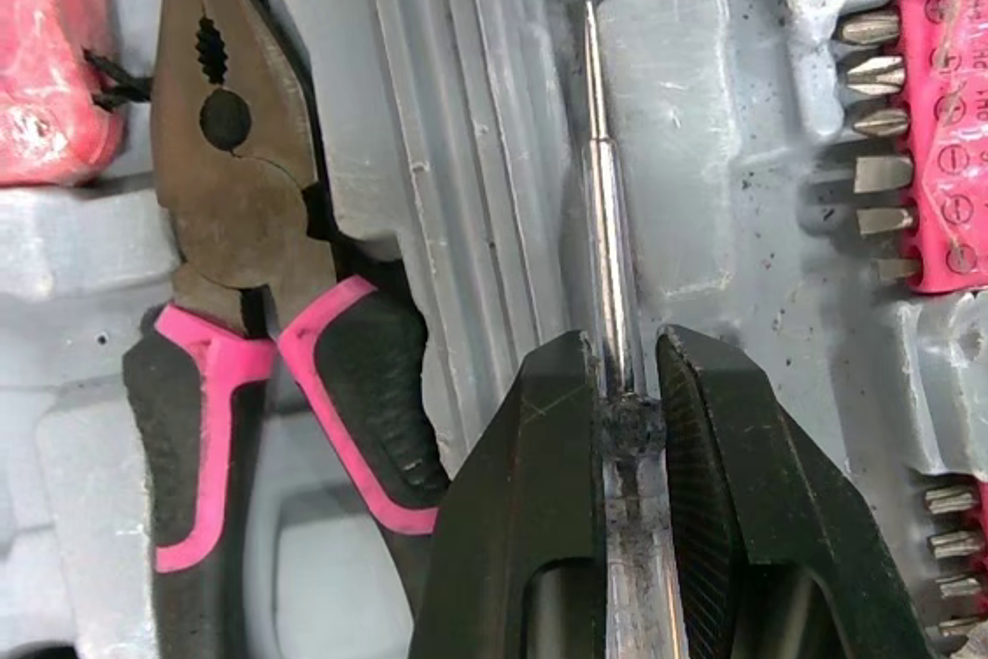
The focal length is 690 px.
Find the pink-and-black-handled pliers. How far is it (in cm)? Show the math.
Pixel: (232, 120)
Opposite edges: (136, 346), (410, 309)
Apparent span = sqrt((410 - 136)^2 + (346 - 309)^2) = 276 px
True span: about 4.5 cm
Distance from the camera = focal length * true span / apparent span = 690 * 4.5 / 276 = 11.2 cm
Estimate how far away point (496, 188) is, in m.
0.109
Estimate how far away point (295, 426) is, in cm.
12.1
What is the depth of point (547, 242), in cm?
11.1
